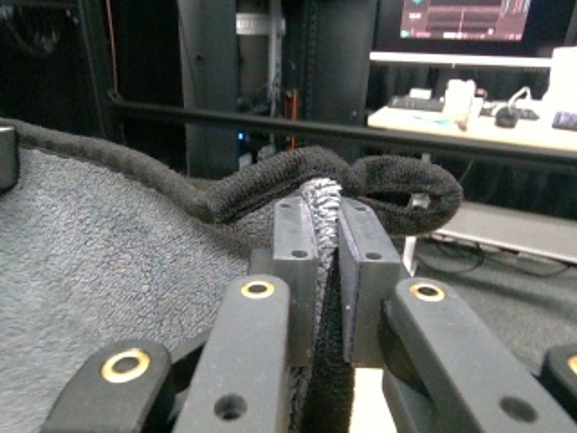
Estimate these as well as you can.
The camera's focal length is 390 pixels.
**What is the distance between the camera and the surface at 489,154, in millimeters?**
865 millimeters.

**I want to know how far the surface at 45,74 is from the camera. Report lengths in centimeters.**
117.1 centimeters.

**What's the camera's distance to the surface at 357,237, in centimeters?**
8.6 centimeters.

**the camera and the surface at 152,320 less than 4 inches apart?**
No.

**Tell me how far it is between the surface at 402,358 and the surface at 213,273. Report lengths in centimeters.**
8.6 centimeters.

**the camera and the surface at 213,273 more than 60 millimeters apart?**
Yes.

